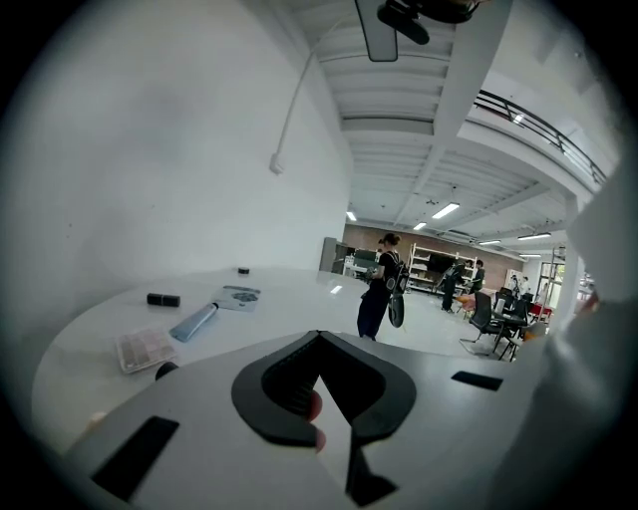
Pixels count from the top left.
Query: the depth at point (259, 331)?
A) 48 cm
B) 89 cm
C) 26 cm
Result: C
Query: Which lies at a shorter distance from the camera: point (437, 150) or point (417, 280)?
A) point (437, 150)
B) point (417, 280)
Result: A
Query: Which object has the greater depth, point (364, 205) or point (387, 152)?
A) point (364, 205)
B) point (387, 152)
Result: A
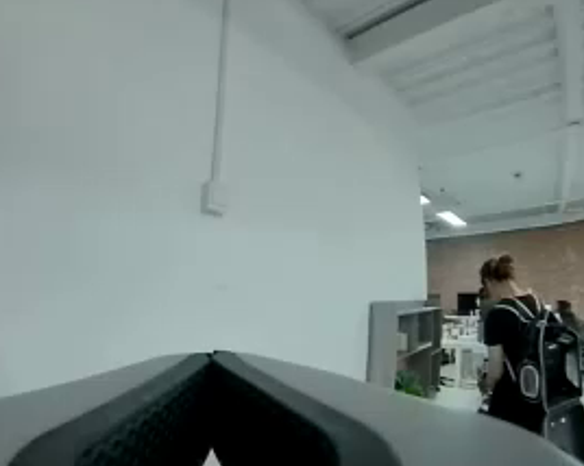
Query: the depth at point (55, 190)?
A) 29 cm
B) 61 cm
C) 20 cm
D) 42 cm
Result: B
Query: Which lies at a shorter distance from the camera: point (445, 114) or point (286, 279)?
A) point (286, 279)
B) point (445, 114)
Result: A
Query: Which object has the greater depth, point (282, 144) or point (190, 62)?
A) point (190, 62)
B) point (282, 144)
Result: B
